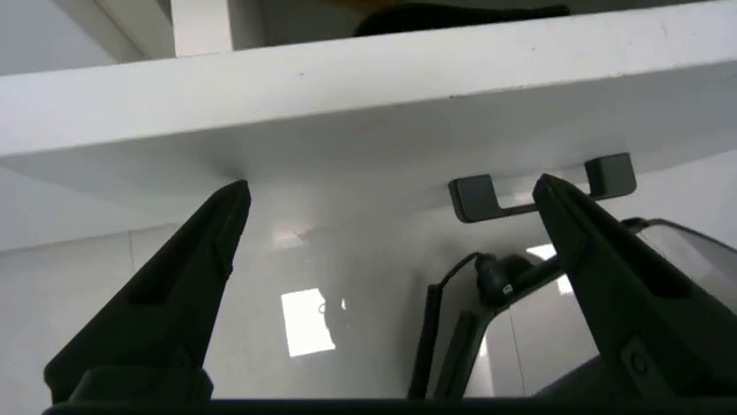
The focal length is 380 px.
Estimate the camera's range to the spot at (232, 194). (Unit: inches)
Looks like 4.6 in.
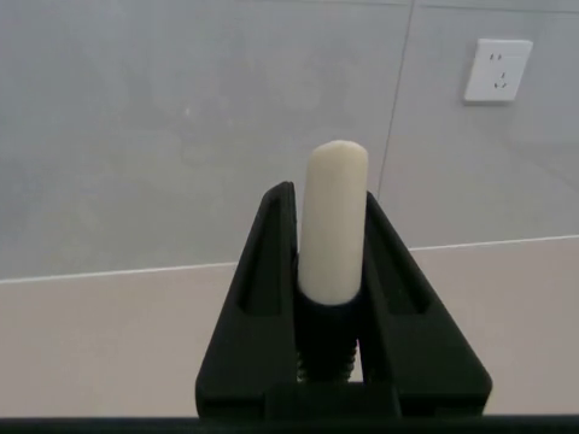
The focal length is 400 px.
Estimate the camera's range to the spot at (436, 71). (Unit: inches)
Looks like 22.6 in.
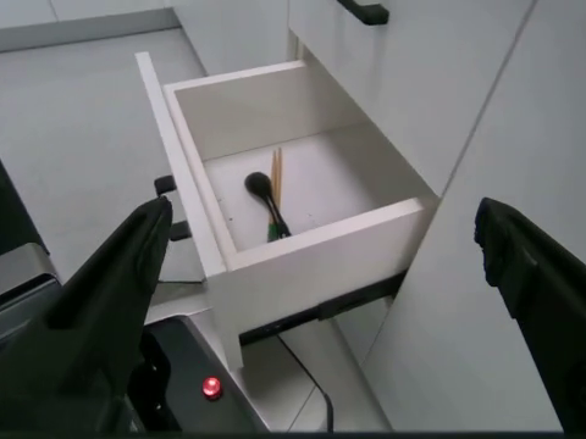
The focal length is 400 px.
Estimate the camera's range to the spot at (408, 381). (Unit: inches)
Looks like 21.3 in.
